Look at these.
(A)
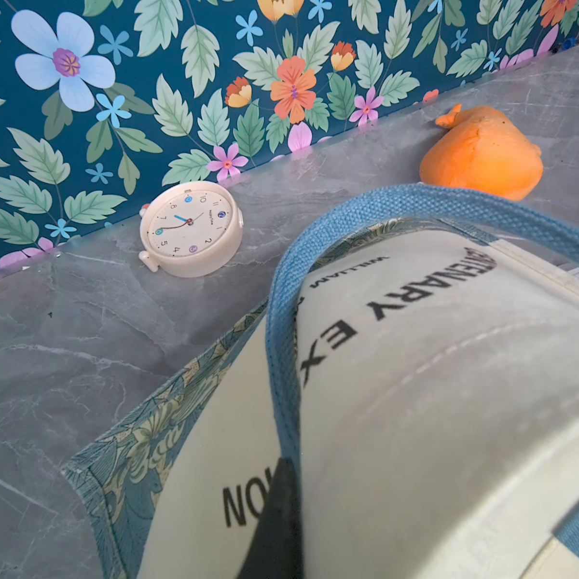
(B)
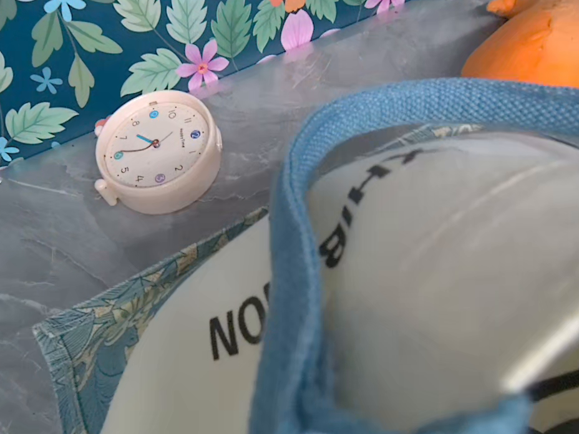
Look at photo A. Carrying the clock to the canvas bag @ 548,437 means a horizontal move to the right in the frame.
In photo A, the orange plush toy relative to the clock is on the right.
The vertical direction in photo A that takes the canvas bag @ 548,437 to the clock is up.
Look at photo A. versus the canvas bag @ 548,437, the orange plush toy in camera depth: farther
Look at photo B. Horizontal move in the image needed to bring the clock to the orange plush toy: right.
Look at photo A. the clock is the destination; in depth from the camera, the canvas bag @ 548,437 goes farther
